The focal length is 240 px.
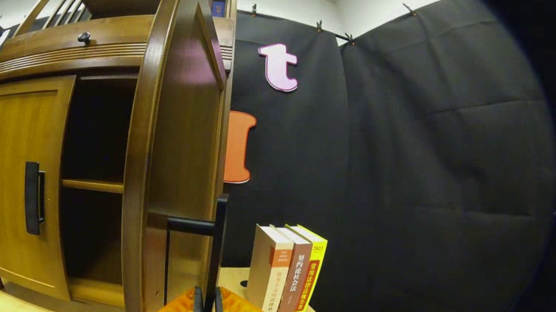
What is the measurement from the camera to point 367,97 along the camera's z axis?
1.17 meters

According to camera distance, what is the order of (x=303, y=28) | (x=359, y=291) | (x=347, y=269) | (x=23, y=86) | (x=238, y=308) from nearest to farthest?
1. (x=238, y=308)
2. (x=23, y=86)
3. (x=359, y=291)
4. (x=347, y=269)
5. (x=303, y=28)

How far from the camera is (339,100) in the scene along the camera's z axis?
122.3cm

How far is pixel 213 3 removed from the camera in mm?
655

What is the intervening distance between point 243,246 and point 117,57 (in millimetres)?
959

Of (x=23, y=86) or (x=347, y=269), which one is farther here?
(x=347, y=269)

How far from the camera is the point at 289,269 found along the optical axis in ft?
1.56

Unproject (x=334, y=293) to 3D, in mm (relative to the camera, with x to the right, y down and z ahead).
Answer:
(350, 758, 999)

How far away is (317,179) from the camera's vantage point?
1131mm

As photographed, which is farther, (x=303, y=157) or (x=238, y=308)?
(x=303, y=157)

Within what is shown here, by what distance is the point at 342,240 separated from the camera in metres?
1.11

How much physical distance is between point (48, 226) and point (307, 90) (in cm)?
118.6

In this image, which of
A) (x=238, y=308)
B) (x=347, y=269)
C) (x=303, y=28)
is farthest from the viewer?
(x=303, y=28)

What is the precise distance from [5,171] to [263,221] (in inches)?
38.54

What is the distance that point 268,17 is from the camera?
117.7 centimetres

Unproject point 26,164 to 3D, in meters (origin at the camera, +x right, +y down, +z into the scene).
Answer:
(-0.408, 0.002, 0.221)

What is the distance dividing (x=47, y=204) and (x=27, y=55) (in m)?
0.38

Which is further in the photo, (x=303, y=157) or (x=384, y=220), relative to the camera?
(x=303, y=157)

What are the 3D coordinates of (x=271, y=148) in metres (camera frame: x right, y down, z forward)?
(-0.028, -0.039, 1.057)

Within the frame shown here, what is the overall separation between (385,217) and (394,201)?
88 millimetres

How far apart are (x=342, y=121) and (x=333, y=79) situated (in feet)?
0.88

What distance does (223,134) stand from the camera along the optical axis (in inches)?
15.73

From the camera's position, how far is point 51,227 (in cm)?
25.5
